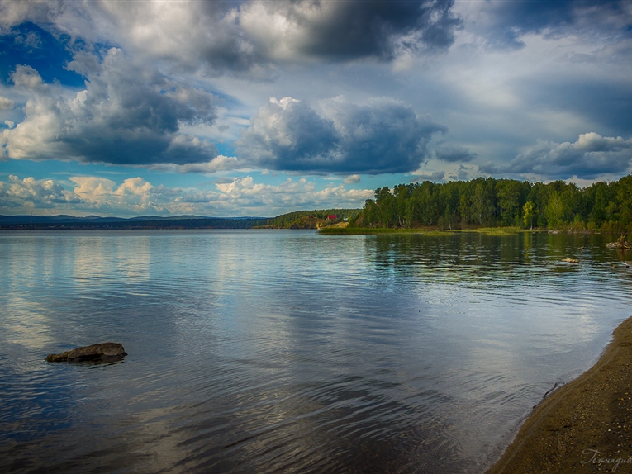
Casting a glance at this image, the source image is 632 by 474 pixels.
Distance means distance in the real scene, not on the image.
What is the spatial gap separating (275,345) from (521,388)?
10.1m

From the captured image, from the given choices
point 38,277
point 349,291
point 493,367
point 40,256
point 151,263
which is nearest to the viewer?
point 493,367

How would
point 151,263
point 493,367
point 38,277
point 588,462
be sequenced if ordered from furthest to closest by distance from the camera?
point 151,263
point 38,277
point 493,367
point 588,462

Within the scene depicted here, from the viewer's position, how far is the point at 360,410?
42.1 feet

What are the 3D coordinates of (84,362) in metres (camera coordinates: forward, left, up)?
(17.78, 9.04, -4.90)

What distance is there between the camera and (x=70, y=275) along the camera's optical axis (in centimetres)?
4956

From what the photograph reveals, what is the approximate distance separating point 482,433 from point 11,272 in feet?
185

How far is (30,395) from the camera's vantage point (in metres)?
14.3

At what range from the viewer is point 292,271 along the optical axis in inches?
2108

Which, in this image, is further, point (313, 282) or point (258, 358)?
point (313, 282)

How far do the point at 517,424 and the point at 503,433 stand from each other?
0.72 metres

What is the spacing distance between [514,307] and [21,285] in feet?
134

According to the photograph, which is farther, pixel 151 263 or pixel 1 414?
pixel 151 263

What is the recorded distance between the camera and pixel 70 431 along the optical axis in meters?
11.8

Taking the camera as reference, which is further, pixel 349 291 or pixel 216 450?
pixel 349 291

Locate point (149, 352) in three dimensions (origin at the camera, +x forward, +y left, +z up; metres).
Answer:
(19.24, 7.01, -4.87)

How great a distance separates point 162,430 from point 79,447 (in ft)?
6.22

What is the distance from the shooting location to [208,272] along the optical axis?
175 ft

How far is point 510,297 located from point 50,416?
29.2 m

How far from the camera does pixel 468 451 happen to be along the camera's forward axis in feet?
34.3

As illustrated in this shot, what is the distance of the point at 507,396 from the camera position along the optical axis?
45.4 feet

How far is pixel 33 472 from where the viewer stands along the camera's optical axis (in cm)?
983

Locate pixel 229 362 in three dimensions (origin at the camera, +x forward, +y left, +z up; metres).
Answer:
(17.74, 3.37, -4.87)
